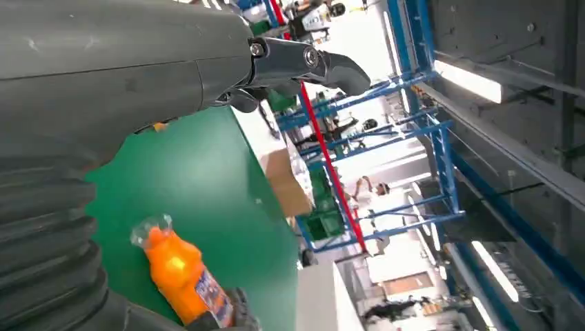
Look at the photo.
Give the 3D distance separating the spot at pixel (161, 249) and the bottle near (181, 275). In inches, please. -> 2.0 in
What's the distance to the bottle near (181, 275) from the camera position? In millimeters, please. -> 448 mm
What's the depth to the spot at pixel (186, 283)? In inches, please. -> 17.8 in
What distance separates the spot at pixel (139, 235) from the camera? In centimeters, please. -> 45.4 cm
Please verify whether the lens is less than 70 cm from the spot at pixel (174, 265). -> yep
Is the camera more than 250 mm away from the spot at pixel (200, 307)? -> yep
